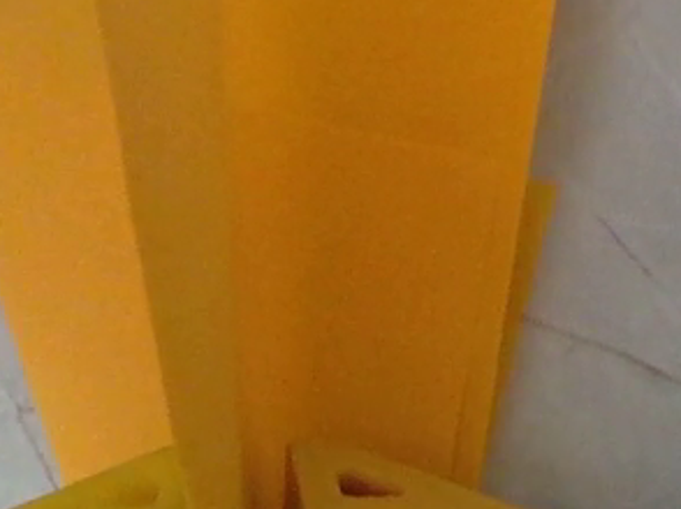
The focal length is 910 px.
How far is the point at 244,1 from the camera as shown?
10.0 cm

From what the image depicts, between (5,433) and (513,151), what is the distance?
0.075 m

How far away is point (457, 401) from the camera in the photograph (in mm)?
93

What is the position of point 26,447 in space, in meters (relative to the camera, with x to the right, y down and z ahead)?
(-0.041, 0.025, 0.117)

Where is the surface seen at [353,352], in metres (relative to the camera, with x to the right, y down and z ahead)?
(0.001, 0.010, 0.096)

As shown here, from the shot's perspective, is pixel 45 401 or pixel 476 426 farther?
pixel 45 401

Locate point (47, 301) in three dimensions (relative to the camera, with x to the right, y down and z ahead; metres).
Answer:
(-0.038, 0.006, 0.115)

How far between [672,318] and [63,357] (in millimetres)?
71

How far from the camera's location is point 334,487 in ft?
0.268

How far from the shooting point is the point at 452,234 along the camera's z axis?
0.304 feet

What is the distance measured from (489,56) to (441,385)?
0.033 m

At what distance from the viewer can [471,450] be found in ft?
0.303

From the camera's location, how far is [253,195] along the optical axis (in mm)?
100

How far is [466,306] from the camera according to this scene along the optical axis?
9.2 cm

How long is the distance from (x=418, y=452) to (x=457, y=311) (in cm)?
1.5

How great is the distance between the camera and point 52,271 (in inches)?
4.52

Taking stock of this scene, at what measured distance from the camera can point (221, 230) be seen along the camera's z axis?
10.0 cm

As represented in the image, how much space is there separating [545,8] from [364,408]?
0.144 ft

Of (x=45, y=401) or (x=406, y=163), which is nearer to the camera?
(x=406, y=163)
